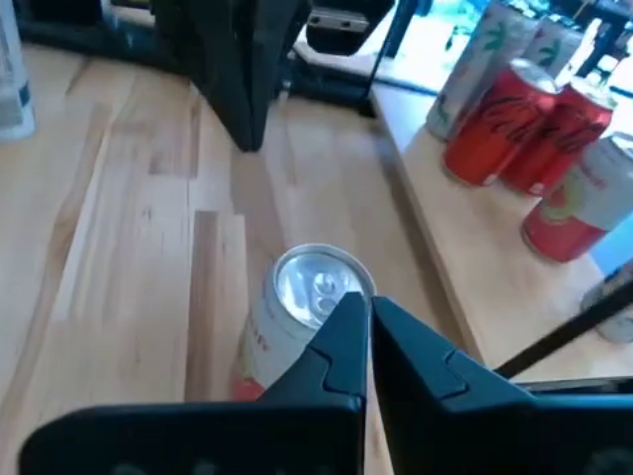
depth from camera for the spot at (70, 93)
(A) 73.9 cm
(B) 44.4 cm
B
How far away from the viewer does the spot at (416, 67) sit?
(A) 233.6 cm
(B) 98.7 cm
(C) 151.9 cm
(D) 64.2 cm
D
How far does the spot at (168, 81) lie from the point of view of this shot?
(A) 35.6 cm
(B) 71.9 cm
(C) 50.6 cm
C
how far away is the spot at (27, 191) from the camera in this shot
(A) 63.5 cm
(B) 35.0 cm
B
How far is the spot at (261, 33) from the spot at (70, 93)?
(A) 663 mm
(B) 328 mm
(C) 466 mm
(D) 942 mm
B
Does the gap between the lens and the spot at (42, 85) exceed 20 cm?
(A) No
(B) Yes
B
